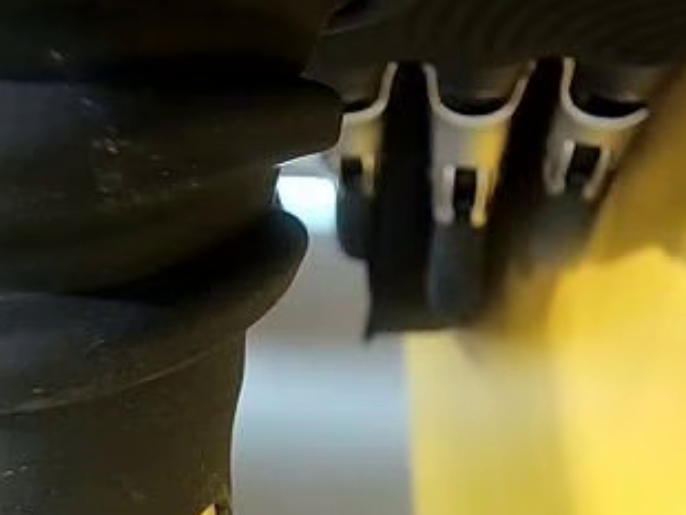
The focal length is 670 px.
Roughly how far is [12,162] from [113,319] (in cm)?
1.5

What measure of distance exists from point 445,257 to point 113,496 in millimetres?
99

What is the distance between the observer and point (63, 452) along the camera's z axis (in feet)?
0.204

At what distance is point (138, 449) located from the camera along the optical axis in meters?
0.066

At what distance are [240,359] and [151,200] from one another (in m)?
0.025

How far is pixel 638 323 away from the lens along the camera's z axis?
12.0cm

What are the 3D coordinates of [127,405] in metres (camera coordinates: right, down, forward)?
(-0.020, 0.014, 0.062)

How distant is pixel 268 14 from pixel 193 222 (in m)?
0.019

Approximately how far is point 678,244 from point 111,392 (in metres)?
0.091

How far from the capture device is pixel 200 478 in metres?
0.074

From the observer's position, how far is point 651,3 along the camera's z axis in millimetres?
87

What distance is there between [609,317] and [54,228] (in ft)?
0.350

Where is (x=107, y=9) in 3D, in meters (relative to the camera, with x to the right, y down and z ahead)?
(-0.016, -0.017, 0.048)

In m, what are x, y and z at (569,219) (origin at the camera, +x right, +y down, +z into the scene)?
(0.048, -0.008, 0.140)

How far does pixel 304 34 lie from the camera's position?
0.064 m

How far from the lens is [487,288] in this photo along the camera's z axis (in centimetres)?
16.3

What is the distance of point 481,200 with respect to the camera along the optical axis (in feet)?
0.455

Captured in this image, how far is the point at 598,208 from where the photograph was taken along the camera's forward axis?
133 millimetres
